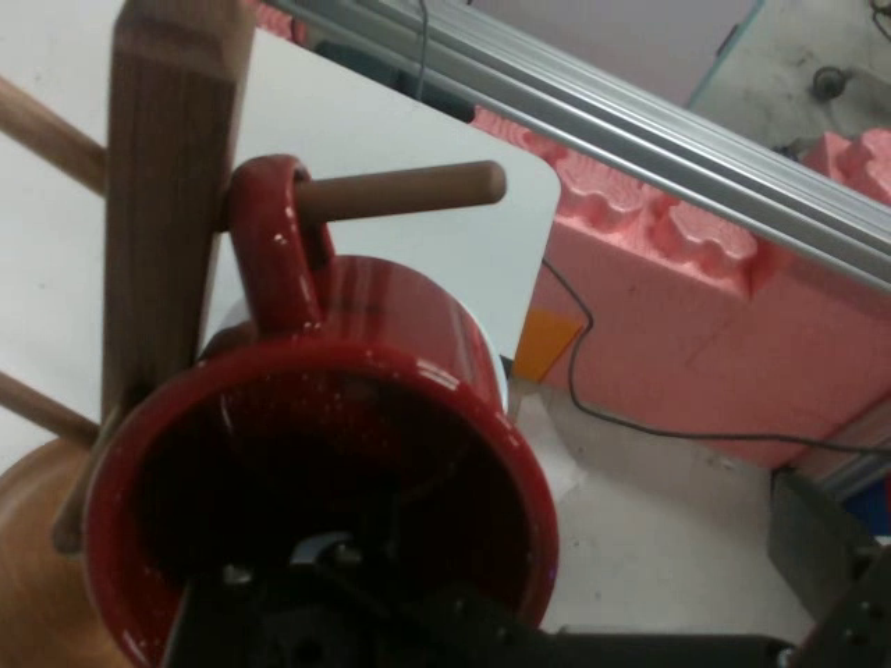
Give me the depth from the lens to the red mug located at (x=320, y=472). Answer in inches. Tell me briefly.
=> The depth of the red mug located at (x=320, y=472) is 10.3in.
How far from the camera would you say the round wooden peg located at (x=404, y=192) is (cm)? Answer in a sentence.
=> The round wooden peg located at (x=404, y=192) has a depth from the camera of 18.0cm.
